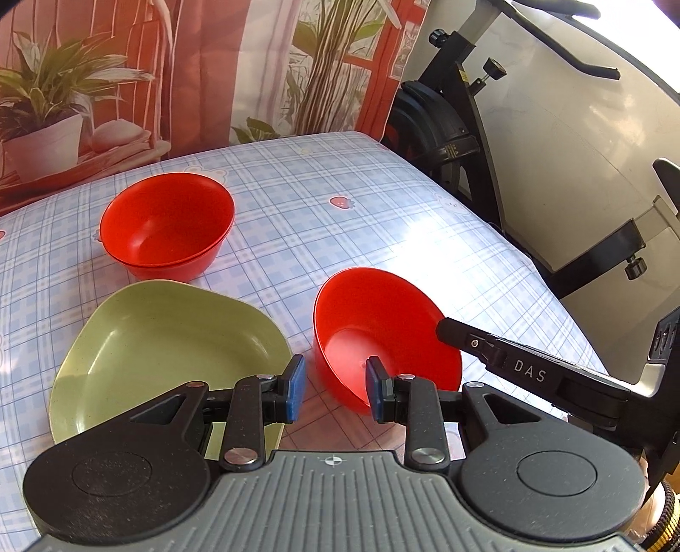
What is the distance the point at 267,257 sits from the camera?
285 millimetres

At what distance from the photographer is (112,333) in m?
0.18

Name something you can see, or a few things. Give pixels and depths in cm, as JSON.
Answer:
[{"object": "counter", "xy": [298, 200], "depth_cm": 34.8}, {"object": "bowl", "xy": [383, 323], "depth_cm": 22.6}, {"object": "green plate", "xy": [166, 340], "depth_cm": 20.0}, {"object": "printed backdrop", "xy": [191, 64], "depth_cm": 35.4}, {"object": "exercise bike", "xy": [446, 128], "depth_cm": 64.5}]

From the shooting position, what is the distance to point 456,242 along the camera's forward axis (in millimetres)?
373

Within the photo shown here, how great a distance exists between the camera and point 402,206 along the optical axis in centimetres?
39.1

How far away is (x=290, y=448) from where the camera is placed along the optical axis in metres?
0.19

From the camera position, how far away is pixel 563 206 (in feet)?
2.34

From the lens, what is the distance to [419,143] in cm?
72.0

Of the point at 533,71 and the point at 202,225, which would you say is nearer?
the point at 202,225

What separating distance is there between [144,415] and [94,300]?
0.21 m

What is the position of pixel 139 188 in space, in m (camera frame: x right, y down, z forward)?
(-0.174, -0.087, 0.235)

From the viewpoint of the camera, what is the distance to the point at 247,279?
0.868 feet

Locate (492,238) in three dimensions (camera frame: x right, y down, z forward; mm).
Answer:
(229, -67, 408)

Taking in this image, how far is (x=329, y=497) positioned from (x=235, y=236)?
0.905 ft

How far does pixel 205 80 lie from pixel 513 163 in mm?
850

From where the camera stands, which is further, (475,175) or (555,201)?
(555,201)

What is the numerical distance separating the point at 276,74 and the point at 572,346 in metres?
0.62

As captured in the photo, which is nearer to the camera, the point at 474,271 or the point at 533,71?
the point at 474,271
